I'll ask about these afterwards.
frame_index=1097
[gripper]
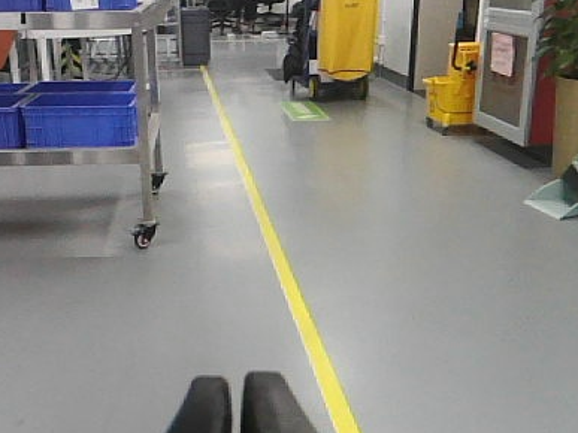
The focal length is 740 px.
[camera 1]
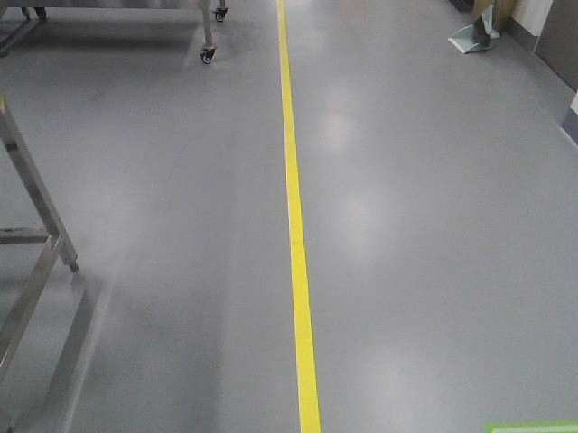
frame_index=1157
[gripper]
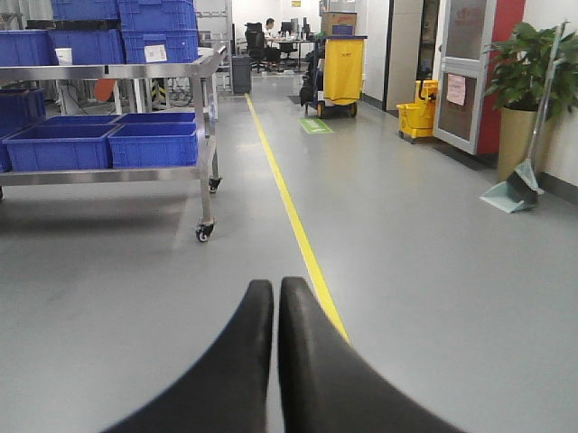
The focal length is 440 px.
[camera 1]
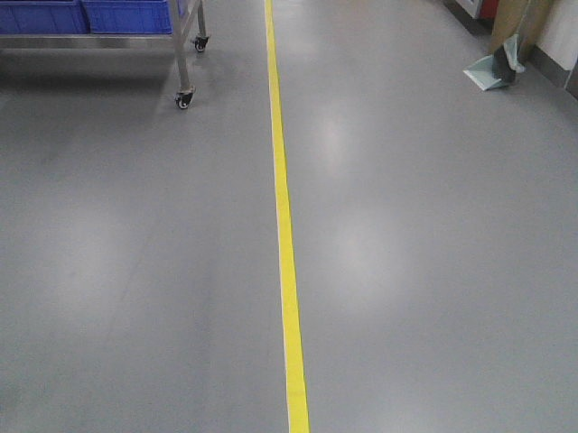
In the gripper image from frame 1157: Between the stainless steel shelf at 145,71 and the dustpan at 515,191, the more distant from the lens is the dustpan.
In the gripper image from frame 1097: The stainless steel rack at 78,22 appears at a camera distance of 2.50 meters.
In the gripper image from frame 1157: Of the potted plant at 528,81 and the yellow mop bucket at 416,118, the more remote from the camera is the yellow mop bucket.
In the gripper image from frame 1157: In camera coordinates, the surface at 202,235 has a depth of 2.26 meters.
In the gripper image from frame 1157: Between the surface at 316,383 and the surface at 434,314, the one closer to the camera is the surface at 316,383.
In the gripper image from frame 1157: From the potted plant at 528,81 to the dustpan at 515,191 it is 0.66 meters.
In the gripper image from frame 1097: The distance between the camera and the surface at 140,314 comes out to 2.26 meters.
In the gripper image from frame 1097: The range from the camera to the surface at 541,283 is 2.56 meters.
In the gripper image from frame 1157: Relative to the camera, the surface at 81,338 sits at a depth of 1.59 meters.
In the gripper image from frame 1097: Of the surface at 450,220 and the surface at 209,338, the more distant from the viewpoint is the surface at 450,220.
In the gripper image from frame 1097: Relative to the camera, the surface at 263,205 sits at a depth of 3.31 meters.
